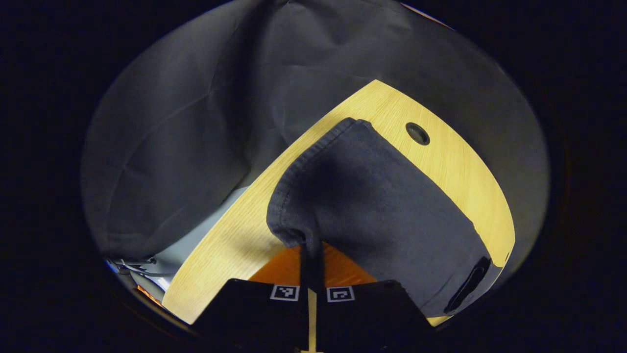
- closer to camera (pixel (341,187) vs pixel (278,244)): pixel (278,244)
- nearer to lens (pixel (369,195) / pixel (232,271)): pixel (232,271)
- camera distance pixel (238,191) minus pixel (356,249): 84.2 cm
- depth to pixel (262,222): 14.3 cm
